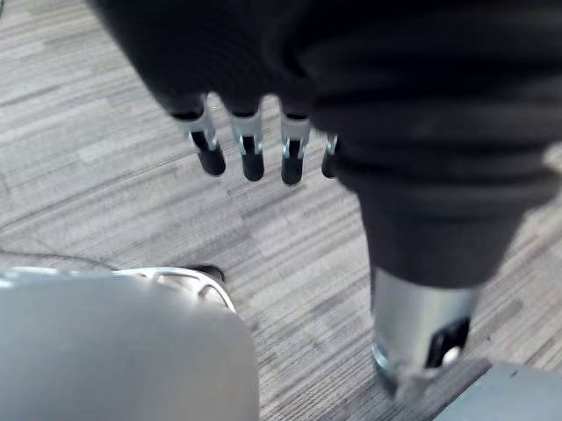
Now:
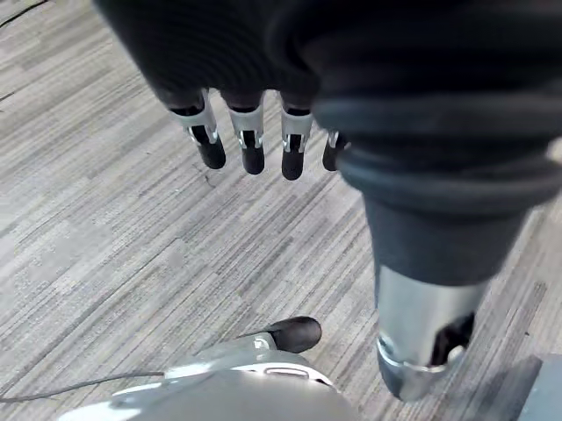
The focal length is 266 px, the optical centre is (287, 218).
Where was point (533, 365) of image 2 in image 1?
[483, 366]
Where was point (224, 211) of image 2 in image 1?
hidden
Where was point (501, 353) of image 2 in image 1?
hidden
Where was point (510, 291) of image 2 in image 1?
[487, 298]
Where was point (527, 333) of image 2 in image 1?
[488, 338]
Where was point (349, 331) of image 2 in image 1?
[329, 278]
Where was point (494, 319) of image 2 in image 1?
hidden
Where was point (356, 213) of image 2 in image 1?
hidden
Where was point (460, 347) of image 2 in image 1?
on the gripper
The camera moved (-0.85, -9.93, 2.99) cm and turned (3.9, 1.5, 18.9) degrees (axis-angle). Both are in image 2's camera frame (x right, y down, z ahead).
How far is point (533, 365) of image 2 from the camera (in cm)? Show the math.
Match in image 1: (483, 366)
Lens distortion: small
Without the rotation = (483, 366) rotated by (-3.9, -1.5, -18.9) degrees = (519, 314)
Disparity in y = 314 - 365 = -51 px
Pixels from centre = 314 - 218 = 96 px
Depth = (focal length · move down - pixels from centre · move ahead) / disparity = (266 · (-9.93) - 96 · 2.99) / (-51) = (-2641.38 - 287.04) / (-51) = -2928.42 / (-51) = 57.4 cm
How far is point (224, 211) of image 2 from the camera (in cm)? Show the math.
Match in image 1: hidden, so can't triangulate
Estimated depth ≈ 65.7 cm
